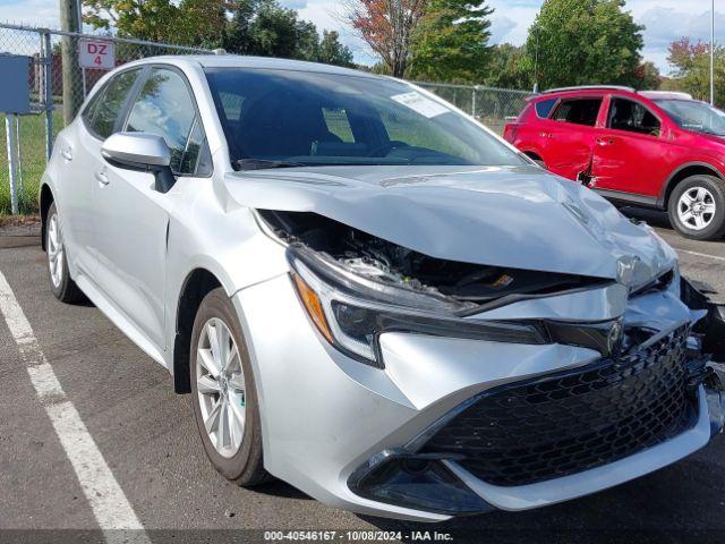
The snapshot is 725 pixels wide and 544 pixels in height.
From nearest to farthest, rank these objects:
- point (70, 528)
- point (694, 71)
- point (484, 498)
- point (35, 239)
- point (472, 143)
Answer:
1. point (484, 498)
2. point (70, 528)
3. point (472, 143)
4. point (35, 239)
5. point (694, 71)

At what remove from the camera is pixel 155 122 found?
12.3 feet

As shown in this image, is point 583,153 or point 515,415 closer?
point 515,415

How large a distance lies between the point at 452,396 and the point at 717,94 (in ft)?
151

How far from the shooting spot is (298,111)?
3.51m

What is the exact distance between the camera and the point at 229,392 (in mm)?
2723

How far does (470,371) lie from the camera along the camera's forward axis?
210cm

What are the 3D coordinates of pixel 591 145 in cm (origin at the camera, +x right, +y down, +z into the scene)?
(294, -162, 952)

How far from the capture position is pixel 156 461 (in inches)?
120

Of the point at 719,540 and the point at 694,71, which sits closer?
the point at 719,540

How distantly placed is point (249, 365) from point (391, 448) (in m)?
0.58

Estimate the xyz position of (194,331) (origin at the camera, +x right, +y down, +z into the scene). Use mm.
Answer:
(-660, 233, 2916)

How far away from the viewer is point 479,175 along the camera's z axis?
3236mm

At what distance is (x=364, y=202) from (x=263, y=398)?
0.72 m

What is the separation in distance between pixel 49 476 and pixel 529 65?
186ft

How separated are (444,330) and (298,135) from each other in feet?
5.13

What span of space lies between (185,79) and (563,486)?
2498 mm

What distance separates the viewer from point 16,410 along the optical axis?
11.6ft

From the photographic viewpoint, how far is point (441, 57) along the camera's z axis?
36.0 m

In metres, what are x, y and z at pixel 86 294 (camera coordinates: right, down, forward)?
(-1.62, 0.13, 4.37)

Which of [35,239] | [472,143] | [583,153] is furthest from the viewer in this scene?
[583,153]

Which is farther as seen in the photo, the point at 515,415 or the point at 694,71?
the point at 694,71

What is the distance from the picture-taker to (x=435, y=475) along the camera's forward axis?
86.8 inches
